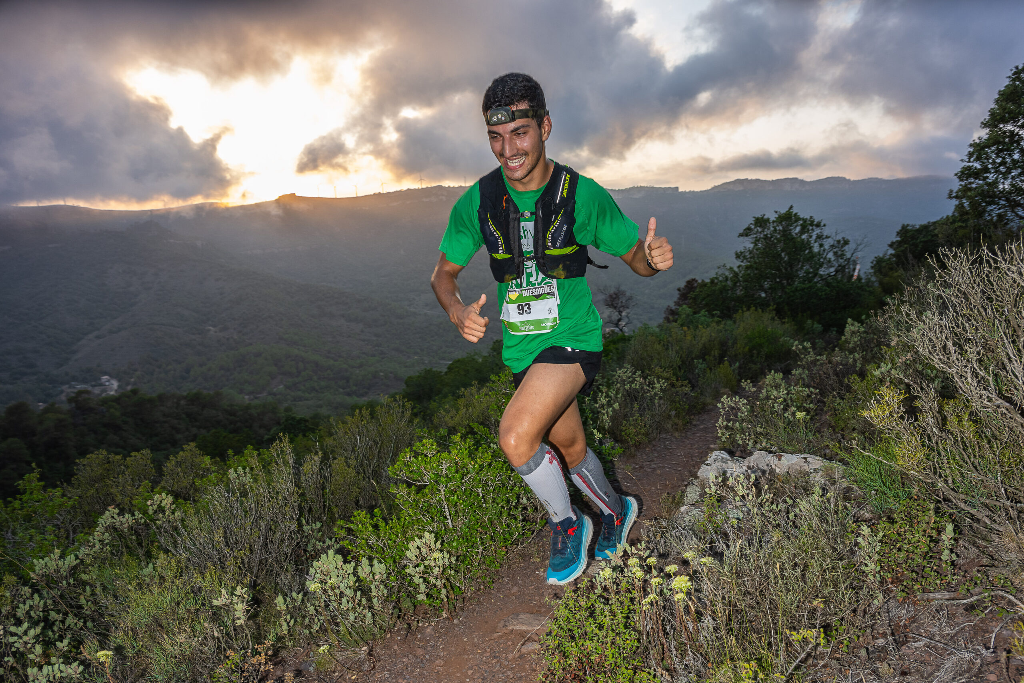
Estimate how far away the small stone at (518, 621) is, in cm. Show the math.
Endpoints: (497, 623), (546, 621)
Actual span ~ 21.6 cm
Span in pixels = sqrt((546 - 497)**2 + (623 - 621)**2) = 49 px
Focal length ~ 490 px
Distance = focal length * actual span / span in pixels = 490 * 21.6 / 49 = 216.0 cm
